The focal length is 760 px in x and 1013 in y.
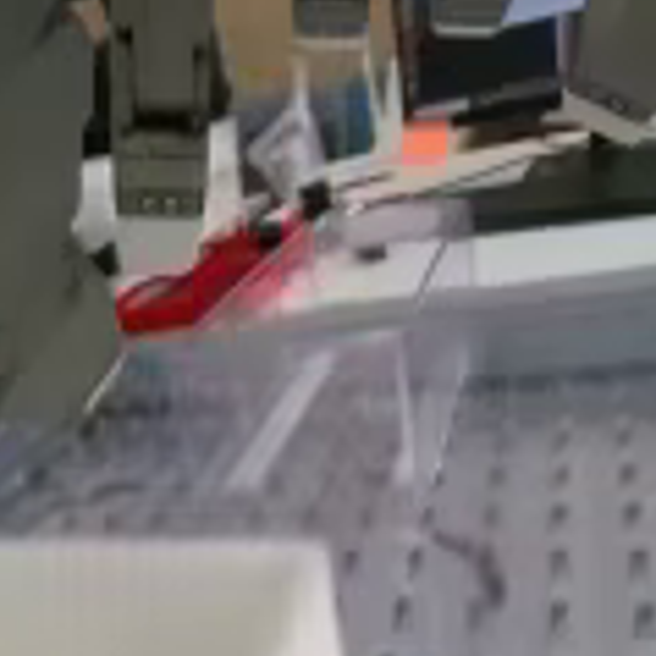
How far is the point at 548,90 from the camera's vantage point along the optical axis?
103.9 cm

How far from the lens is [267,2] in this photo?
2.71 m

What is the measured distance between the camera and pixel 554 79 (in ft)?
3.38

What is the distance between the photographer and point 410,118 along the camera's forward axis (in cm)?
112.4
